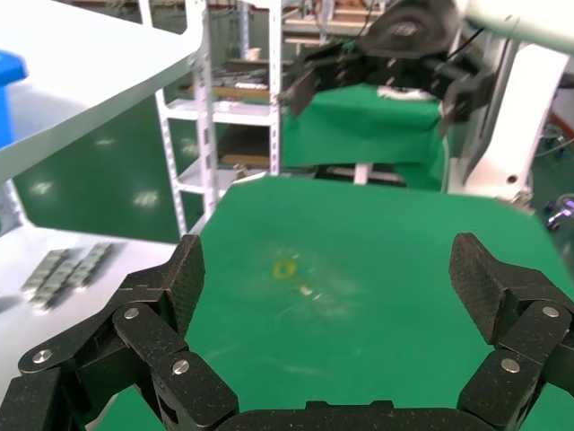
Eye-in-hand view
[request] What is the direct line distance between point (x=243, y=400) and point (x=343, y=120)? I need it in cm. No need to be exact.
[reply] 122 cm.
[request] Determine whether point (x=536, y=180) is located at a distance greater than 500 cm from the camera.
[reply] No.
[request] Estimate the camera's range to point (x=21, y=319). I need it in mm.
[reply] 648 mm.
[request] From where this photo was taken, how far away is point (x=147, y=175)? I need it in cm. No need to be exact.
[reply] 251 cm.
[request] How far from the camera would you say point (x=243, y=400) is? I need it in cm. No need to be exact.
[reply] 41 cm.
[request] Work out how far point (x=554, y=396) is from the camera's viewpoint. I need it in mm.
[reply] 422 mm.
